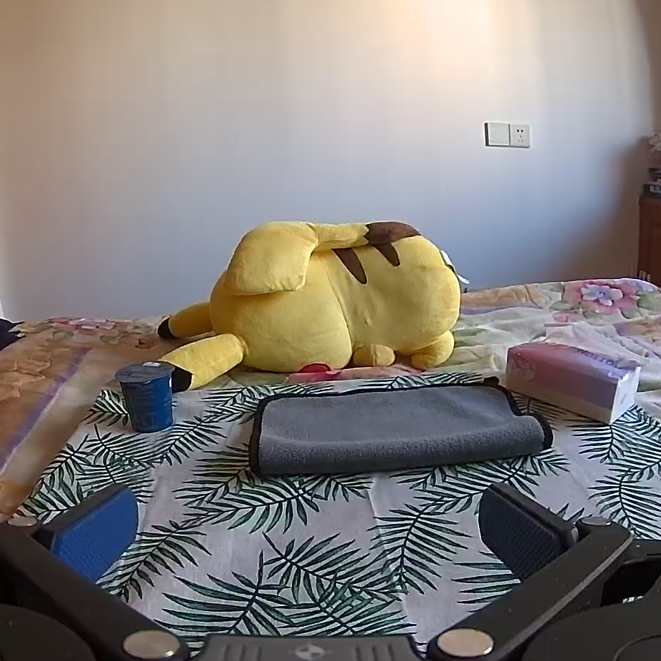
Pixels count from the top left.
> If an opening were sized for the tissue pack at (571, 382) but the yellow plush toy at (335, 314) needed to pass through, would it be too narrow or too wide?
too narrow
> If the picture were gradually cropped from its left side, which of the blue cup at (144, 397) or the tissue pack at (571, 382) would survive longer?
the tissue pack
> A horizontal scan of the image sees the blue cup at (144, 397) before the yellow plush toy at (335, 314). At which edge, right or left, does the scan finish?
right
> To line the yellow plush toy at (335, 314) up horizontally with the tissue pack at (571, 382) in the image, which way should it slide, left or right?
right
